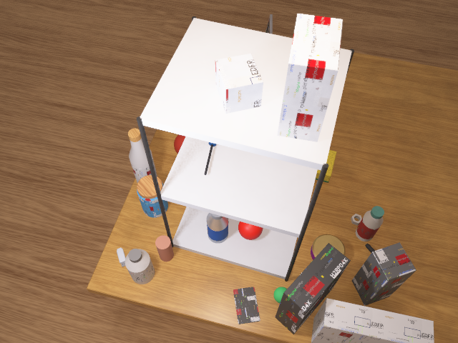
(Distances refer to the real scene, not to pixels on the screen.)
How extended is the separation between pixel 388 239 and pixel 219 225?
0.47 m

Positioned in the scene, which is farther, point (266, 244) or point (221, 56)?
point (266, 244)

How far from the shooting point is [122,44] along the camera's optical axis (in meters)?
2.72

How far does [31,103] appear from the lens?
8.049 ft

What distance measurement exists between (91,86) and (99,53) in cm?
27.2

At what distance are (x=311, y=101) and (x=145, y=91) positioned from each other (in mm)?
2007

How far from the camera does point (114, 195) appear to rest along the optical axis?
2138 millimetres

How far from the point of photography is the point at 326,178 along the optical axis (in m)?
1.26

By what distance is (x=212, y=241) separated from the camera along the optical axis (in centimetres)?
115.6

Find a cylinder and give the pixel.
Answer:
[164, 248]

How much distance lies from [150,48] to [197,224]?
1.81 metres

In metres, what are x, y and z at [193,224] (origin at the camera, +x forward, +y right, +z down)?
(1.184, -0.095, 0.141)

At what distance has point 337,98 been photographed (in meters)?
0.75

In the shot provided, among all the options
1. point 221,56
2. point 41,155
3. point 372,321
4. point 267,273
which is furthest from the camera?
point 41,155

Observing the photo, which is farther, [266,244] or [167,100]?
[266,244]

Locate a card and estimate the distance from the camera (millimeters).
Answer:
[246,305], 1081 millimeters

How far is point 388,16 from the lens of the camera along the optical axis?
2878 mm

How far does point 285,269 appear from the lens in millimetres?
1115

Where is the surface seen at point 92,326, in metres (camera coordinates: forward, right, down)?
(1.803, -0.558, 0.635)
